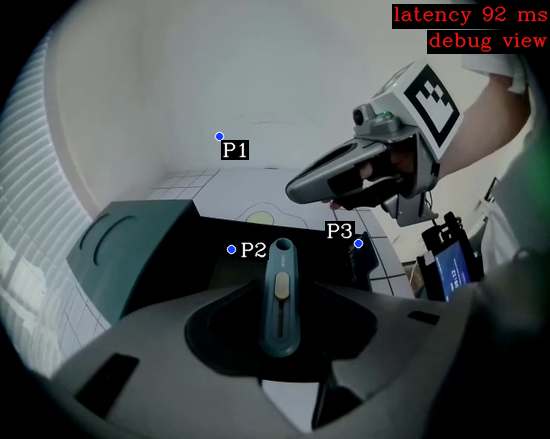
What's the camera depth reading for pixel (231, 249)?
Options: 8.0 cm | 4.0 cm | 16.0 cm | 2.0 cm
16.0 cm
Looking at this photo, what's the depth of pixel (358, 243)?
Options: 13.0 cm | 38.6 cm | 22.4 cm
13.0 cm
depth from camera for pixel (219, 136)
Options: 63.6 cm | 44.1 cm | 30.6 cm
30.6 cm
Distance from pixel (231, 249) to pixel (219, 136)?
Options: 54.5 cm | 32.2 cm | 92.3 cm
32.2 cm
